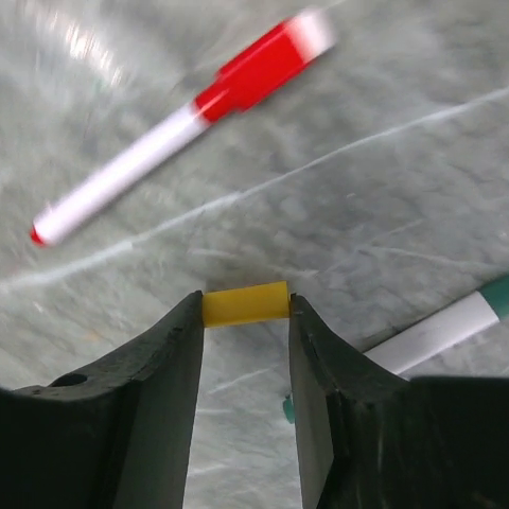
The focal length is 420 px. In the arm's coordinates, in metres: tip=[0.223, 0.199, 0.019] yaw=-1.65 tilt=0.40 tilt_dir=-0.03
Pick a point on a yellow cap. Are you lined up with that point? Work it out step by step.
Yellow cap: at (263, 302)
Going straight down, the gripper lands at: (245, 304)
Gap right in the picture ≈ 0.007 m
Gap up in the picture ≈ 0.002 m
Picture right, in the arm's axes = (cos(yaw), sin(yaw)) = (cos(-1.65), sin(-1.65)) = (-0.079, -0.997)
Picture up, in the arm's axes = (-sin(yaw), cos(yaw)) = (0.997, -0.079)
Move = gap right * picture right + gap up * picture up = 0.007 * (-0.079, -0.997) + 0.002 * (0.997, -0.079) = (0.001, -0.007) m
Target = tip + move = (0.223, 0.199) + (0.001, -0.007) = (0.224, 0.192) m
Distance to move = sqrt(0.001^2 + (-0.007)^2) = 0.007 m
Lined up (within 0.02 m)? 0.007 < 0.02, so yes
